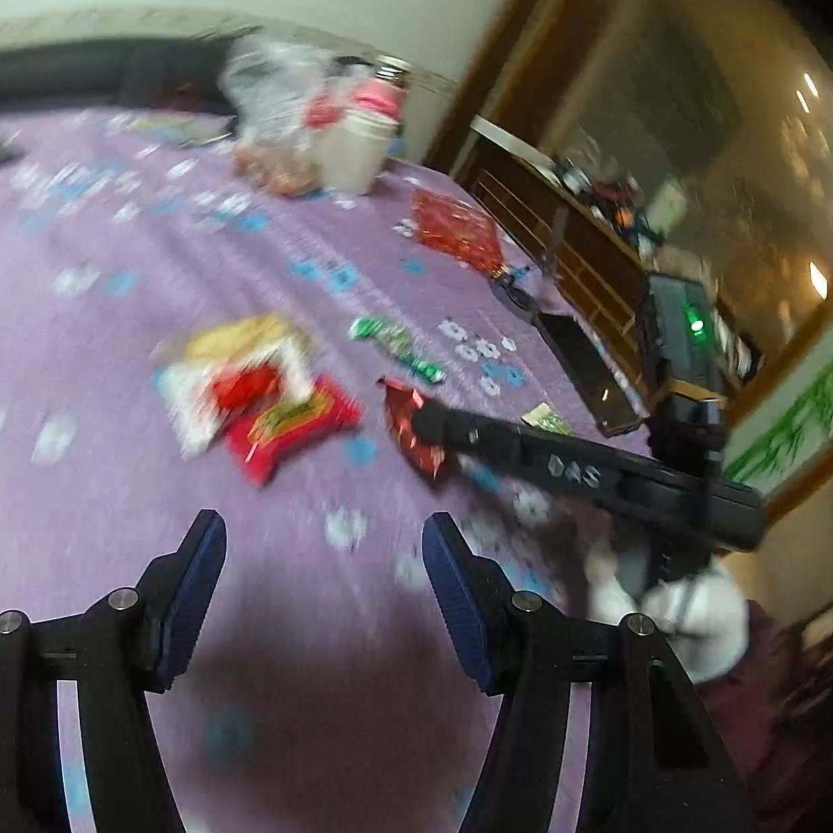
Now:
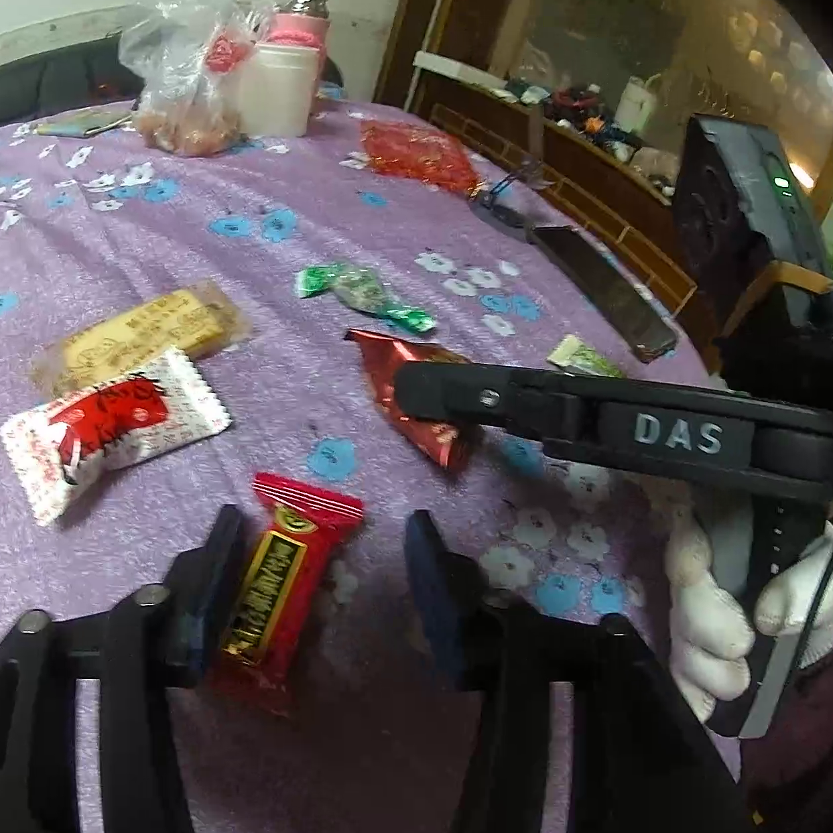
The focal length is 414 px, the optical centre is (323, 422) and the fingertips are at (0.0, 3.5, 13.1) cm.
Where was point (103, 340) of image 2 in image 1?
[216, 337]
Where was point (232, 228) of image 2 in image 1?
[307, 271]
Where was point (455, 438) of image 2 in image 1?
[443, 455]
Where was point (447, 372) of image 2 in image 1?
[447, 413]
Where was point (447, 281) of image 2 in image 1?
[459, 346]
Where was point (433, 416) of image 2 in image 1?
[433, 440]
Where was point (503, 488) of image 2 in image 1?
[469, 497]
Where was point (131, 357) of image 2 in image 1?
[237, 354]
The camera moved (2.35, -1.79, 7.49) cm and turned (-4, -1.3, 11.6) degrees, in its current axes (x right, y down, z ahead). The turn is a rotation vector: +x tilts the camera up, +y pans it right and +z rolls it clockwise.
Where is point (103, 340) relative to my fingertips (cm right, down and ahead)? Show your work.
Match in image 1: (216, 337)
Lens distortion: too large to triangulate
Depth by eye ≈ 14.9 cm
Right of the camera ≈ -8.9 cm
Down from the camera ≈ -3.3 cm
Offset = (right, down, depth) - fingertips = (-8.9, -3.3, 14.9) - (0.0, 3.5, 13.1) = (-8.9, -6.8, 1.8) cm
Between the fingers? no
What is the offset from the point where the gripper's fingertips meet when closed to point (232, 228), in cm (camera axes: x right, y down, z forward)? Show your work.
Match in image 1: (307, 271)
Lens distortion: too large to triangulate
Depth by eye ≈ 22.4 cm
Right of the camera ≈ -5.4 cm
Down from the camera ≈ -11.6 cm
Offset = (right, down, depth) - fingertips = (-5.4, -11.6, 22.4) - (0.0, 3.5, 13.1) = (-5.4, -15.1, 9.3) cm
Between the fingers? no
